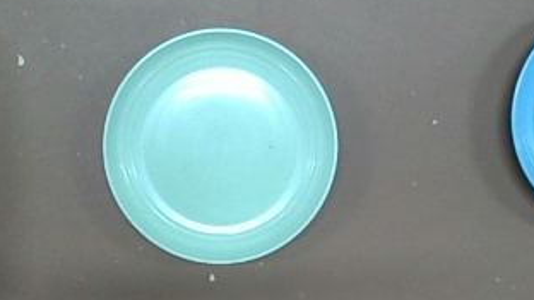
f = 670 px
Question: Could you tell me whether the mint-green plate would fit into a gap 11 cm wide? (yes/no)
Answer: no

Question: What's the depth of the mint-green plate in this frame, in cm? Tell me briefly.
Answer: Somewhere near 57.6 cm.

